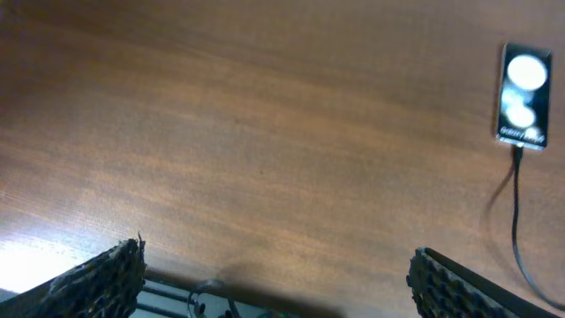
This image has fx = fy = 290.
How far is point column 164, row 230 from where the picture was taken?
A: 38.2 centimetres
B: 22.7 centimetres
A
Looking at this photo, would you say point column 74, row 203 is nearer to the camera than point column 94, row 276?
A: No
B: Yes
A
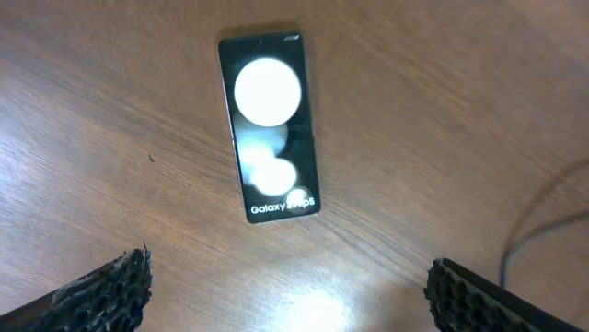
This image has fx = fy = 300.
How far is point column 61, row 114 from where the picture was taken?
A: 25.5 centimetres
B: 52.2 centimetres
A
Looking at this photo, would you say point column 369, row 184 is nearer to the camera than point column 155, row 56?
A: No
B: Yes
A
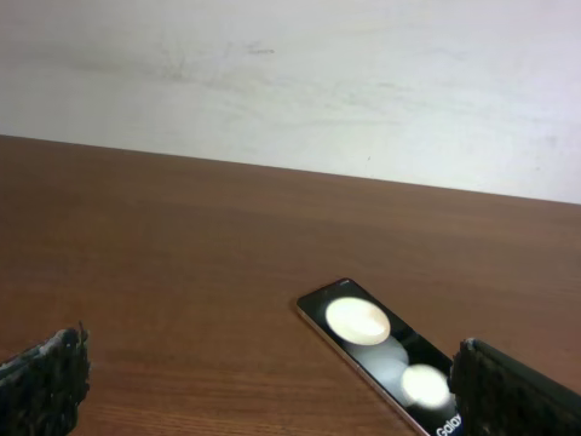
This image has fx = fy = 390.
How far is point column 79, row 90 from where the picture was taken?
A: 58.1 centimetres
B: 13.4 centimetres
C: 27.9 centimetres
A
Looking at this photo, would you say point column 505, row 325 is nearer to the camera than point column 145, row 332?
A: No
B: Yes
A
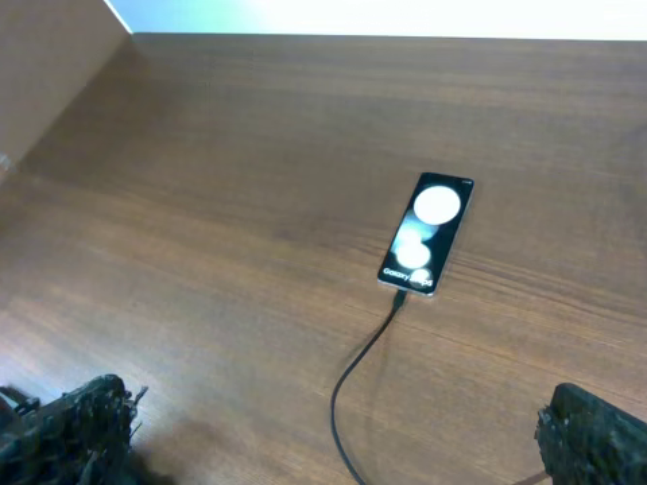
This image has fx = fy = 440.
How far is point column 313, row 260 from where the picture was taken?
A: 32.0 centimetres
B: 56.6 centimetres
B
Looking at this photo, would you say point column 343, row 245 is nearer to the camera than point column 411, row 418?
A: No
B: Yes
A
